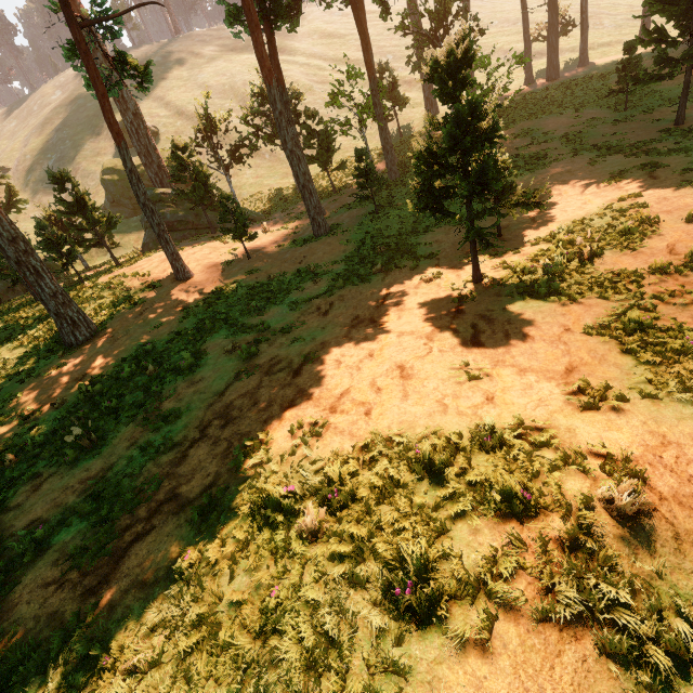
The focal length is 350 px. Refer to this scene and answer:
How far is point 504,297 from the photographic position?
9.52 m

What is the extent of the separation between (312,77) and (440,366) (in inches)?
2218

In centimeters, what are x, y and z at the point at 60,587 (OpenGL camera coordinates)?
(-444, -373, -537)

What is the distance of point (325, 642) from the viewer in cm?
346

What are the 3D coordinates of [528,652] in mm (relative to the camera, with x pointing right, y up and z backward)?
(1612, -2702, -3061)

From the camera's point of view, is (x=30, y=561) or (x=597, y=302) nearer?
(x=30, y=561)

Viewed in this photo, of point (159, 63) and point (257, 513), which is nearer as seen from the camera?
point (257, 513)

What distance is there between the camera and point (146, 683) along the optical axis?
12.4 feet

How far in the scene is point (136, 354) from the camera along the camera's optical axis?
12.7m

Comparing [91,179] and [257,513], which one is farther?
[91,179]

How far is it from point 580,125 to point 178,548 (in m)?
30.5

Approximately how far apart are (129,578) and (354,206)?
74.2 ft

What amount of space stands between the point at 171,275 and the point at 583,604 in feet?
65.9

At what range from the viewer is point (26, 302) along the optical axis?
1986cm

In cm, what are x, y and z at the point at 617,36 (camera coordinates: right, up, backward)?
(3151, 3604, -4025)

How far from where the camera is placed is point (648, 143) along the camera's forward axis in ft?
55.2

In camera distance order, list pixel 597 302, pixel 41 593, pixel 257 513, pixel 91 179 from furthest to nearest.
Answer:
pixel 91 179 → pixel 597 302 → pixel 41 593 → pixel 257 513

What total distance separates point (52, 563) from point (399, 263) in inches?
539

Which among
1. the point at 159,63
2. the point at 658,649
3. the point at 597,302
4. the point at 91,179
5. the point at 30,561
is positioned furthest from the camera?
the point at 159,63

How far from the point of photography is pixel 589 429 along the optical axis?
5047mm

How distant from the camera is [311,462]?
571cm

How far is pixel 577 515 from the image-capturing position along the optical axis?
3840 mm

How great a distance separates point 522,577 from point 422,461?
67.8 inches
